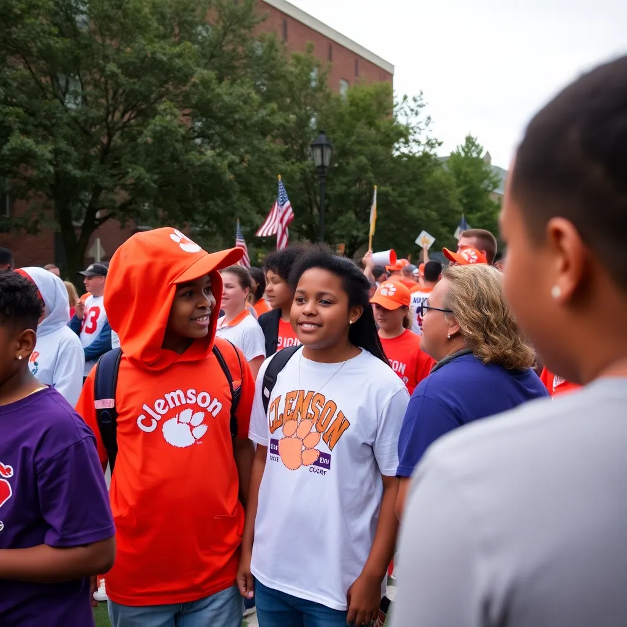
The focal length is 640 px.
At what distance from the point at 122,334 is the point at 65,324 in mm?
2054

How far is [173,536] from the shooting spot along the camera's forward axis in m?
2.62

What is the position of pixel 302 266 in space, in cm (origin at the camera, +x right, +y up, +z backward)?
(-6, 23, -313)

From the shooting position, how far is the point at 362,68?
48.9m

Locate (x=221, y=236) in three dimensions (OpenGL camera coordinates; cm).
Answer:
(-356, 301, -2486)

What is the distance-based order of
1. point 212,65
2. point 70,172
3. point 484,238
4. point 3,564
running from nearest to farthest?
point 3,564
point 484,238
point 70,172
point 212,65

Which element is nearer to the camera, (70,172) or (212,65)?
(70,172)

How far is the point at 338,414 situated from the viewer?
266 cm

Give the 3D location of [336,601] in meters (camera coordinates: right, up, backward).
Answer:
(0.09, -1.14, -2.53)

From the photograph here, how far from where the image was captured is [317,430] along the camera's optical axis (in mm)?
2672

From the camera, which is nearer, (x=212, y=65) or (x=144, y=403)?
(x=144, y=403)

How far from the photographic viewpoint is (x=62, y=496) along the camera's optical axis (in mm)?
1944

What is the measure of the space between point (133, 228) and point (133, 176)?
739 cm

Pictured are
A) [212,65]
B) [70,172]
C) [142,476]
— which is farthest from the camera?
[212,65]

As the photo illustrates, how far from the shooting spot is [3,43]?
19.7 meters

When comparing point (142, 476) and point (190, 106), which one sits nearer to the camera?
point (142, 476)

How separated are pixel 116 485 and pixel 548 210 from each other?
2401mm

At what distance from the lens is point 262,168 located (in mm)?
24859

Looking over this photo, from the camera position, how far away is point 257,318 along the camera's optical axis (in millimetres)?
6777

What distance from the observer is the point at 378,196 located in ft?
102

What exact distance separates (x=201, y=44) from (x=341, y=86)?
2243cm

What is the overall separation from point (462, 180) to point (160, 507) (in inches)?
1620

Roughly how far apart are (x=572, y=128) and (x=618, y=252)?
0.15 metres
